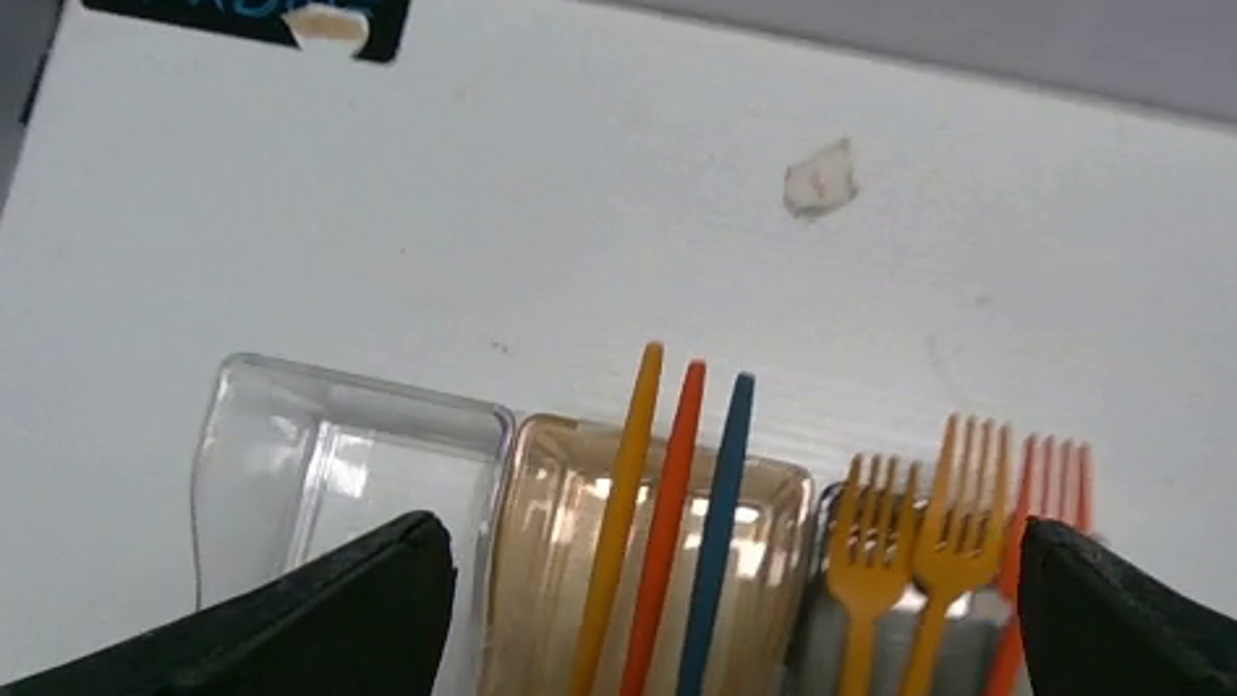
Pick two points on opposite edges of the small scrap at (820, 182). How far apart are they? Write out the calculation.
Real size: about 2.8 cm
Endpoints: (782, 202), (853, 167)
Apparent size = sqrt((853 - 782)^2 + (202 - 167)^2) = 79 px
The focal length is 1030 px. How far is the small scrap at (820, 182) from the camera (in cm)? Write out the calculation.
Distance from the camera = focal length * real size / apparent size = 1030 * 2.8 / 79 = 36.5 cm
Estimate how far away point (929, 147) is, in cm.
36.2
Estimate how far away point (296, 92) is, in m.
0.35
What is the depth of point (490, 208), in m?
0.35
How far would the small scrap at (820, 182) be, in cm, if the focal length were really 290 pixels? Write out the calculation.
Distance from the camera = focal length * real size / apparent size = 290 * 2.8 / 79 = 10.3 cm
